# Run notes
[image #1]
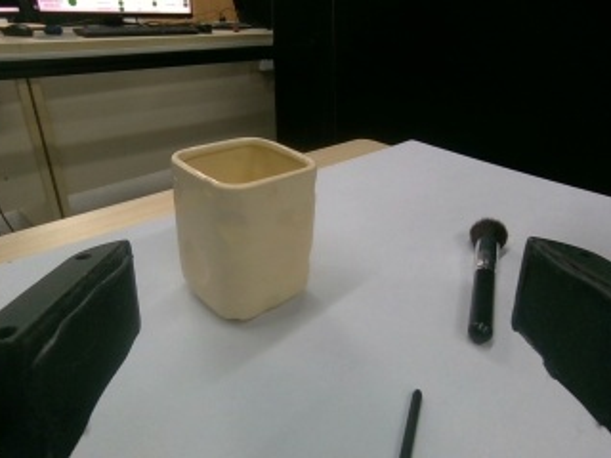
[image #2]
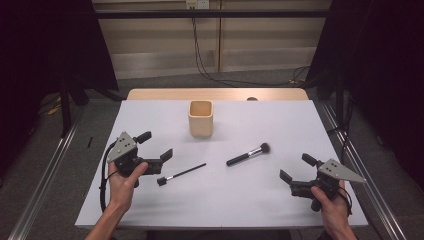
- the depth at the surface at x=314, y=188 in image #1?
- ~28.3 cm
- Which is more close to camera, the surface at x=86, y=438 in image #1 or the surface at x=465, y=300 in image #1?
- the surface at x=86, y=438 in image #1
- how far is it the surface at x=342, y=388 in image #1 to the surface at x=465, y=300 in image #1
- ~14.0 cm
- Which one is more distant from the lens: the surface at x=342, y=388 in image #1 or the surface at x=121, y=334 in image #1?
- the surface at x=342, y=388 in image #1
